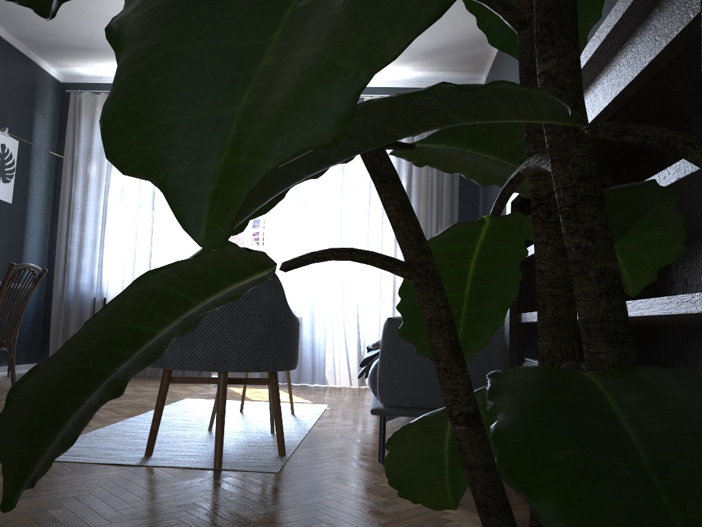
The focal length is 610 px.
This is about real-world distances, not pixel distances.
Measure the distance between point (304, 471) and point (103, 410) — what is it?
6.04ft

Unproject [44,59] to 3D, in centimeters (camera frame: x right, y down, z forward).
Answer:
(-295, -205, 585)

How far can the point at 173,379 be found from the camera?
2.47 meters

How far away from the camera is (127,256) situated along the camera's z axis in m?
5.88

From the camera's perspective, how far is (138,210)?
5.89m

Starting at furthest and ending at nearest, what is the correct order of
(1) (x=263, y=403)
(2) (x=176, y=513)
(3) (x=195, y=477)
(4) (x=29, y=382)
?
(1) (x=263, y=403) > (3) (x=195, y=477) > (2) (x=176, y=513) > (4) (x=29, y=382)

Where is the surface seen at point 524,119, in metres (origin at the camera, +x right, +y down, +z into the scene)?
(0.06, -0.06, 0.22)

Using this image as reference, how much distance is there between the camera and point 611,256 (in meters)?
0.23

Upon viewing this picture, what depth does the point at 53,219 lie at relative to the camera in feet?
20.1

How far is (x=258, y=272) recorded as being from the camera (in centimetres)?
31

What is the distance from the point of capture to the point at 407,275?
0.32 meters

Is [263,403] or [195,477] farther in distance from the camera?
[263,403]

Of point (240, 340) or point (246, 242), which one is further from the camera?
point (246, 242)

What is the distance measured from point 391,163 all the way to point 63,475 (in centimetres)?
214

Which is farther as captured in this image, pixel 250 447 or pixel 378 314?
pixel 378 314

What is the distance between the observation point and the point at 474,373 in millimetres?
2391

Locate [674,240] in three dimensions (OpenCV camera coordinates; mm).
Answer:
(202, -20, 380)

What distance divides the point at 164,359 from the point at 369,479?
895mm

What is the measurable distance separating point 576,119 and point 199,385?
5309 mm

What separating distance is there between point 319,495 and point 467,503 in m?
0.47

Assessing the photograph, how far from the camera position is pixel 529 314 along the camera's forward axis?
6.88 ft

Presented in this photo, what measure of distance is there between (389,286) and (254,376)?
1561 mm

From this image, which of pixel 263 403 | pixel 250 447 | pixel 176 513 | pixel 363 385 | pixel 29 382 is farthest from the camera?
pixel 363 385
